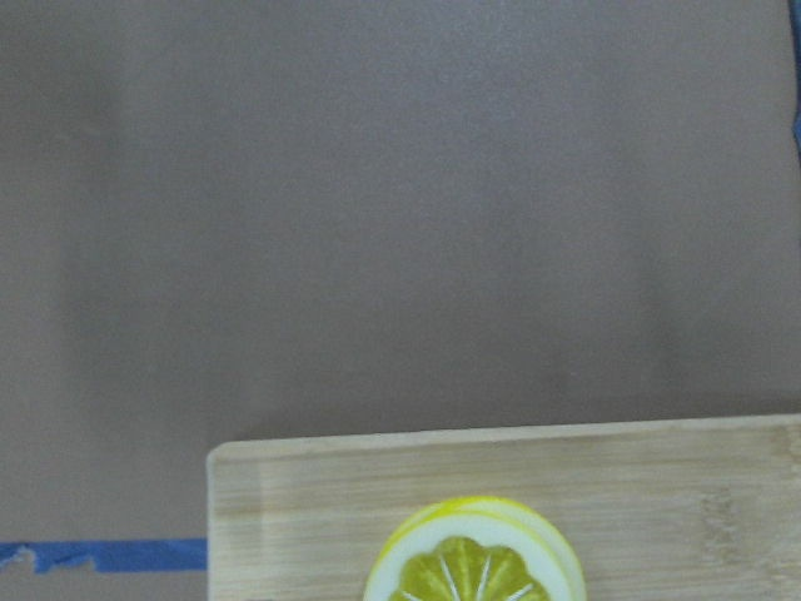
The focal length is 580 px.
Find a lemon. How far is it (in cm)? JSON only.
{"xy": [471, 547], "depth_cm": 15.2}
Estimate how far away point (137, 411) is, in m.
0.20
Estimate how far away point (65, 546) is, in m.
0.19
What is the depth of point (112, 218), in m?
0.20
